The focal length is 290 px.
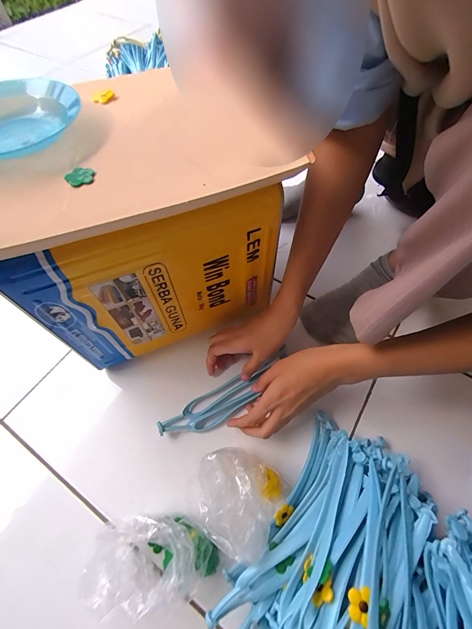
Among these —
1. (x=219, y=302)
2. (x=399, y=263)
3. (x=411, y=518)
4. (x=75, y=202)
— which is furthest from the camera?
(x=219, y=302)

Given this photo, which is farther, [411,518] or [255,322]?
[255,322]

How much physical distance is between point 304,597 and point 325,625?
0.021 metres

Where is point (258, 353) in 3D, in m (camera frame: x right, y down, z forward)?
(0.027, 0.048, 0.360)

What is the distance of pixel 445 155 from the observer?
202 millimetres

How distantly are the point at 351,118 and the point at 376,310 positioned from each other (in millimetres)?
176

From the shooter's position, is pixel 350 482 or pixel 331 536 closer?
pixel 331 536

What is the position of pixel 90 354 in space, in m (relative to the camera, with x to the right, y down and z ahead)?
(-0.181, 0.049, 0.365)

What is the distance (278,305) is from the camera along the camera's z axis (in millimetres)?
355

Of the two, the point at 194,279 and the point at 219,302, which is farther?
the point at 219,302

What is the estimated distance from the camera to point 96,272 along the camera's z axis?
261 millimetres

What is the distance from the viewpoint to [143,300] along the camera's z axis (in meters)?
0.319

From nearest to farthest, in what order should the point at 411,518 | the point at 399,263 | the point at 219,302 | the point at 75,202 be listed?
1. the point at 75,202
2. the point at 411,518
3. the point at 399,263
4. the point at 219,302

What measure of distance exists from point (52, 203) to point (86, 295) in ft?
0.272

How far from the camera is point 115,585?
282mm

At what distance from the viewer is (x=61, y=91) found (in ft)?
0.836

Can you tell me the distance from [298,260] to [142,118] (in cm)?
22.0

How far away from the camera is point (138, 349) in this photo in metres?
0.397

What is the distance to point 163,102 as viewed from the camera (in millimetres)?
311

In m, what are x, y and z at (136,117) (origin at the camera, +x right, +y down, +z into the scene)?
(-0.102, -0.202, 0.301)

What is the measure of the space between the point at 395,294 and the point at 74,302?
28.0cm

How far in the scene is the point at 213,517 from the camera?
31.8 cm

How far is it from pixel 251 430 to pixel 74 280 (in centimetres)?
25.2
